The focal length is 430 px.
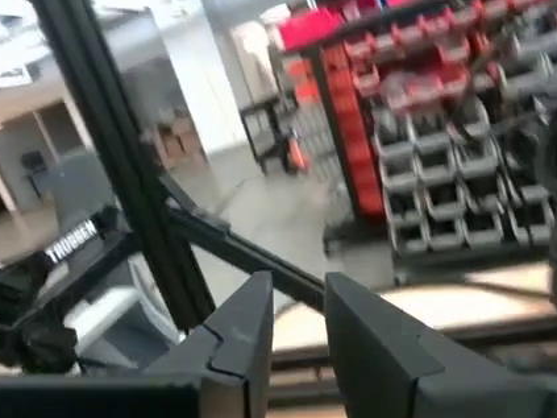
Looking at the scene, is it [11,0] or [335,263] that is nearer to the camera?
[335,263]

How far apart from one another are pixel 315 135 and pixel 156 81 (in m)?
3.113

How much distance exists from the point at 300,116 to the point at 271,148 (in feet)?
7.912

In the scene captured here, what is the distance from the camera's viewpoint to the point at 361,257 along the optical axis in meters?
2.322

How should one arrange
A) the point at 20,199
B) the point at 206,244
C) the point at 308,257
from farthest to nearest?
the point at 20,199 > the point at 308,257 > the point at 206,244

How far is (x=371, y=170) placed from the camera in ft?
7.612

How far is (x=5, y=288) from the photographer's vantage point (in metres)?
0.439

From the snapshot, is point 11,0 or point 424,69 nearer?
point 424,69

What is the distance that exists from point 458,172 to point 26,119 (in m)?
4.469

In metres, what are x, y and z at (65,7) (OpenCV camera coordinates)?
(-0.162, -0.153, 0.315)

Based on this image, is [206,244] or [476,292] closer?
[206,244]

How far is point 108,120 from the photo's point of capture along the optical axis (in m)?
0.338

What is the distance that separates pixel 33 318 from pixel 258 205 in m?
3.381

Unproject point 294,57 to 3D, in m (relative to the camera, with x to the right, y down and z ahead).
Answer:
(0.078, -0.777, 2.206)

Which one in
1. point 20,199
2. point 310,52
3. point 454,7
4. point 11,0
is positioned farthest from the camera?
point 20,199

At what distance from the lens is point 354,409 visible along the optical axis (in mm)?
84

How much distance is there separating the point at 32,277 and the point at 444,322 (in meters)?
0.464

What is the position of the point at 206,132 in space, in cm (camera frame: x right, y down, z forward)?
(-87.0, -90.9, 506.4)

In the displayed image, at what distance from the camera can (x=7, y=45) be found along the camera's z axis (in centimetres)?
433.0

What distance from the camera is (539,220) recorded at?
6.147ft

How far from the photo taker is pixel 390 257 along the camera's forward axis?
87.13 inches

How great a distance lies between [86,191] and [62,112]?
405.8 centimetres

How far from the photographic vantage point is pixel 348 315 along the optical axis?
0.086 m
